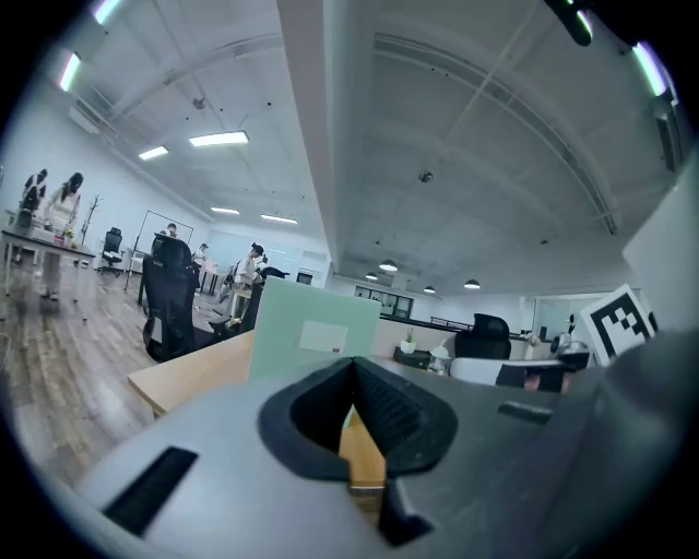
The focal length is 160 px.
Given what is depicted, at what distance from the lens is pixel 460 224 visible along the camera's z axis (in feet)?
11.977

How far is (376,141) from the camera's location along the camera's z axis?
7.255 ft

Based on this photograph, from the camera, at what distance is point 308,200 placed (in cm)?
440.7

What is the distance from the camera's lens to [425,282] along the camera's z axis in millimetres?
6245

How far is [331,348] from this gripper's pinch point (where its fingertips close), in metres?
0.217

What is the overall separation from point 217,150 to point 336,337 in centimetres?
475.3

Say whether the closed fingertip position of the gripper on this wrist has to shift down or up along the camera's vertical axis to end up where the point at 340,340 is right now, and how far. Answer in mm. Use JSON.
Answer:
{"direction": "down", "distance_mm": 71}

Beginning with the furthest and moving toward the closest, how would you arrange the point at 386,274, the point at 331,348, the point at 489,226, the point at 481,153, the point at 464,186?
the point at 386,274, the point at 489,226, the point at 464,186, the point at 481,153, the point at 331,348

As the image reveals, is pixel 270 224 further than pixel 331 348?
Yes

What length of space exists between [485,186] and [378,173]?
209.3 centimetres

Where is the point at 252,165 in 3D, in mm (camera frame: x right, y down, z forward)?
(-2327, -2652, 3118)

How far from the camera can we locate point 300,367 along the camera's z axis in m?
0.284

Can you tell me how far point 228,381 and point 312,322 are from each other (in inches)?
14.07

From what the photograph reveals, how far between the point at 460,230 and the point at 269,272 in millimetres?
4593

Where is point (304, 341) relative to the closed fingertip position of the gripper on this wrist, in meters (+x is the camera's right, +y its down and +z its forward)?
(-0.095, 0.066, 0.178)

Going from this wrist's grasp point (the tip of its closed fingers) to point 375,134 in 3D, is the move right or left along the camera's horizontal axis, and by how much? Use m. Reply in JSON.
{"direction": "right", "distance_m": 0.372}

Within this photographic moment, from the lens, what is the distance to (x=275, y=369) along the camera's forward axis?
0.267 meters

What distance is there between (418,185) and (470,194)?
1.088 m

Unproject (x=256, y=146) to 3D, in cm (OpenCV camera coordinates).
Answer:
(-193.7, -266.4, 255.8)

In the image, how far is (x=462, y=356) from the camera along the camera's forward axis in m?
0.893

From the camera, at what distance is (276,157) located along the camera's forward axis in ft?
9.455

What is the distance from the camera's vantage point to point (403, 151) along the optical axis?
7.455ft

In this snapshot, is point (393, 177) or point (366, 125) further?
point (393, 177)

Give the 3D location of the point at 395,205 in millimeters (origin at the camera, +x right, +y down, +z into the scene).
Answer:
(1101, -1745, 3769)

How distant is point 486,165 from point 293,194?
4503 mm

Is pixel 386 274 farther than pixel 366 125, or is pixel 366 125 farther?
pixel 386 274

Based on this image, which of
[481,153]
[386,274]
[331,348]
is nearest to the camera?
[331,348]
